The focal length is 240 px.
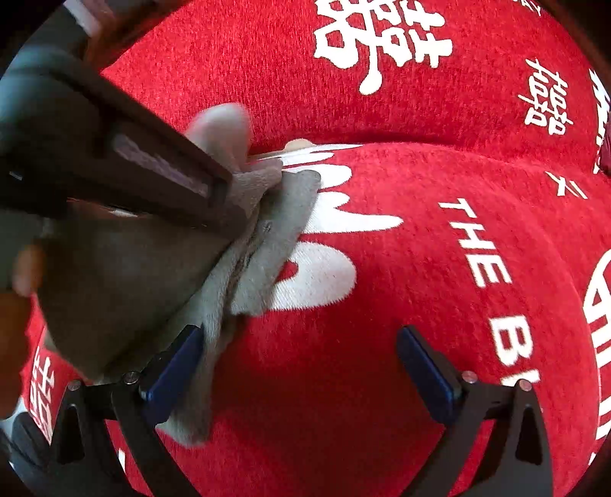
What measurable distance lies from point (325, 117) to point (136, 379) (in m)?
0.31

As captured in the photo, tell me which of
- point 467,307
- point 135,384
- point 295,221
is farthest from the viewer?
point 295,221

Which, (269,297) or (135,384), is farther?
(269,297)

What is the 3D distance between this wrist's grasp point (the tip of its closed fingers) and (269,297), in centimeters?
3.3

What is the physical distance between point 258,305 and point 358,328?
0.06m

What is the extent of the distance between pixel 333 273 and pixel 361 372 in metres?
0.07

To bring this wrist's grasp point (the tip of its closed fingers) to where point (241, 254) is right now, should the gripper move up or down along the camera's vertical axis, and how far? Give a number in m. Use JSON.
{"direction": "up", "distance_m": 0.041}

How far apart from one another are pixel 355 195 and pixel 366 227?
0.157ft

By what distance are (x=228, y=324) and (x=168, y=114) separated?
297 millimetres

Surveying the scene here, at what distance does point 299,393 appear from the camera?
0.11 metres

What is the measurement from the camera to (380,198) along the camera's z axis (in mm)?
200

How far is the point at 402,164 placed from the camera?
238 mm

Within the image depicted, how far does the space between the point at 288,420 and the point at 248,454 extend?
0.03 metres

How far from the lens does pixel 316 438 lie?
0.09m

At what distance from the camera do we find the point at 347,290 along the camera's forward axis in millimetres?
143

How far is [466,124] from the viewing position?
237 mm

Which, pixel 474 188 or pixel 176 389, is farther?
pixel 474 188

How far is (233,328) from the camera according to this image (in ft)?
0.46

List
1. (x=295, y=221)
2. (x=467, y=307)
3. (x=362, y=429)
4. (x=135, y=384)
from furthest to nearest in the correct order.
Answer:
(x=295, y=221) > (x=467, y=307) > (x=362, y=429) > (x=135, y=384)

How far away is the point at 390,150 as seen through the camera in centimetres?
26.4

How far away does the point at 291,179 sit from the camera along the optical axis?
21.4cm

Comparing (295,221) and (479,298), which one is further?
(295,221)

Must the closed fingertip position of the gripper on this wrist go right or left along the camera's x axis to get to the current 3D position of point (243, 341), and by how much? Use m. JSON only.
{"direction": "left", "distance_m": 0.036}

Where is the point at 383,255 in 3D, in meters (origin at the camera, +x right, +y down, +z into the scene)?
(0.058, -0.004, 0.156)

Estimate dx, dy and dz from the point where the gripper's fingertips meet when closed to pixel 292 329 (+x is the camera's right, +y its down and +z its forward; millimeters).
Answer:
(-6, 4, 5)

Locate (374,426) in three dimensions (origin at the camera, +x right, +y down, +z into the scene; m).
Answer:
(0.036, 0.081, 0.090)

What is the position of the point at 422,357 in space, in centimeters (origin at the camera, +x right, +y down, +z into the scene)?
(5.2, 4.1, 8.4)
